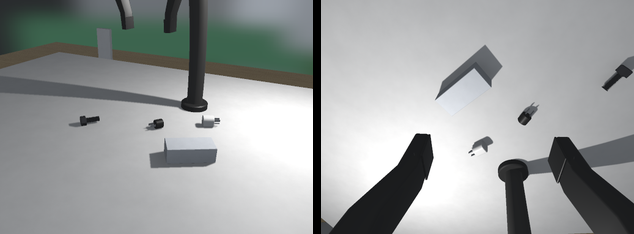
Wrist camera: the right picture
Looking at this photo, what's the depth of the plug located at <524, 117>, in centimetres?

Roughly 45.2 cm

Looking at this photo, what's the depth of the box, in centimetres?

Roughly 40.7 cm

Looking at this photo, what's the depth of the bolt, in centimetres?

Roughly 38.2 cm

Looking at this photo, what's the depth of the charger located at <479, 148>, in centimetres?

Roughly 51.0 cm

